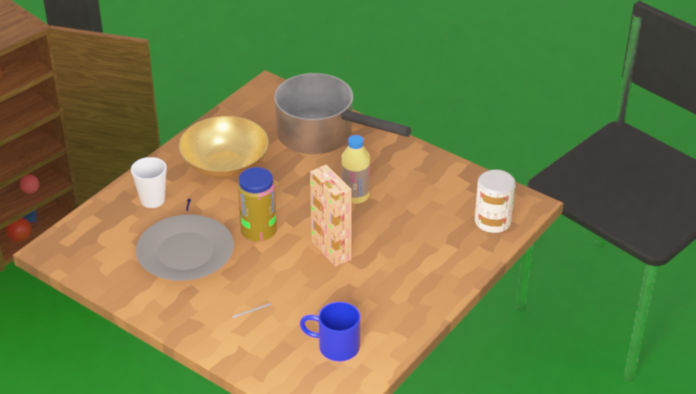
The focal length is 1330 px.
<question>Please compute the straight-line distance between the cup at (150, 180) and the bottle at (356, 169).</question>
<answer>about 0.42 m</answer>
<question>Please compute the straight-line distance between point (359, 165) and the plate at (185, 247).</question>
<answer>about 0.39 m</answer>
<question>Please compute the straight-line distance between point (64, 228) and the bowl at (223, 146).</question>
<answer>about 0.40 m</answer>
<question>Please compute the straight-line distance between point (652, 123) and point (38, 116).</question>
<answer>about 2.03 m</answer>
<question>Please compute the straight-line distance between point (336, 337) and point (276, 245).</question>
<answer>about 0.34 m</answer>
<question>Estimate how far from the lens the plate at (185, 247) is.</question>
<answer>about 2.65 m</answer>
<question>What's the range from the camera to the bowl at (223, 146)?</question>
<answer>about 2.89 m</answer>
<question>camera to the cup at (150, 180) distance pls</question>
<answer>about 2.69 m</answer>
